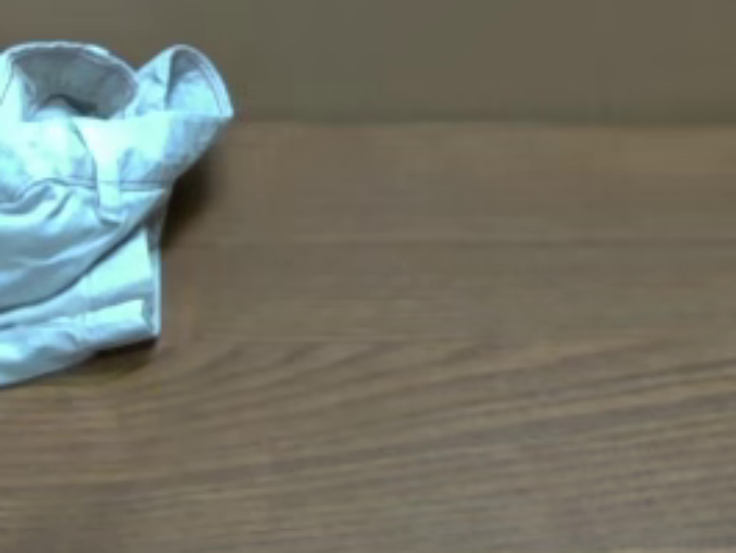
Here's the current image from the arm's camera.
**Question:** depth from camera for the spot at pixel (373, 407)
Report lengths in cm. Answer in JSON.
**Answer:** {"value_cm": 37.4}

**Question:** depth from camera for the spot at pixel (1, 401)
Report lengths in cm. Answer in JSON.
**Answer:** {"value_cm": 36.7}

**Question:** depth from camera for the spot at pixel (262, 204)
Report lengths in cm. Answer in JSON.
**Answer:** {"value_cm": 51.7}

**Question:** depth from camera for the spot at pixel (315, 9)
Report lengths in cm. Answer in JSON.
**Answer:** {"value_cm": 58.2}

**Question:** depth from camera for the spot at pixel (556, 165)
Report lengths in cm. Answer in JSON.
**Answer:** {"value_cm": 57.6}

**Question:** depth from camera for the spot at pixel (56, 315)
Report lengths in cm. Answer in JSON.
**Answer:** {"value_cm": 38.0}

